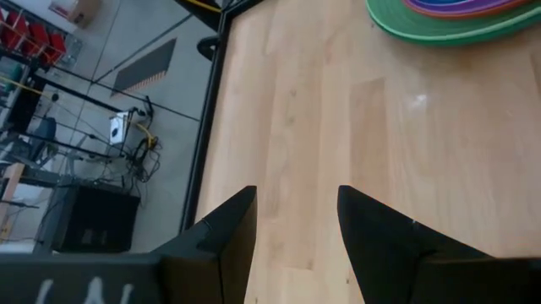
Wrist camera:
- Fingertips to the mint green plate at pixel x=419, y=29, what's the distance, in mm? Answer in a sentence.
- The distance separating the mint green plate from the fingertips is 304 mm.
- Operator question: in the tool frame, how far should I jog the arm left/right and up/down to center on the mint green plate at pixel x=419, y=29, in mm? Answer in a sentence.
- To center the mint green plate at pixel x=419, y=29 on the tool axis, the gripper moves 157 mm to the right and 85 mm up.
